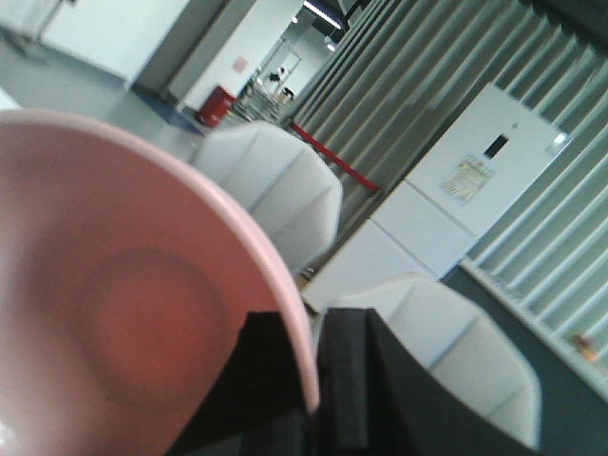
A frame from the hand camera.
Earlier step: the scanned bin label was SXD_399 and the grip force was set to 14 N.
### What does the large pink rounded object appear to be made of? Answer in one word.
Plastic

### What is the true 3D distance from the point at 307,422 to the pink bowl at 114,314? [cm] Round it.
Measured point to point, the point at 307,422 and the pink bowl at 114,314 are 10 centimeters apart.

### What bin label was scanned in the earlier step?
The label was SXD_399.

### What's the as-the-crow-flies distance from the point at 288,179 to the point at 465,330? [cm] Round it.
The segment joining the point at 288,179 and the point at 465,330 has a length of 72 centimeters.

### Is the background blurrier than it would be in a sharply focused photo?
Yes, the background looks blurry.

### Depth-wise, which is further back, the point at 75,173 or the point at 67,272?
Checking the point at 75,173 against the point at 67,272, the farther from the camera turns out to be the point at 67,272.

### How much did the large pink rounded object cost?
The photo can't tell us what the pink object cost.

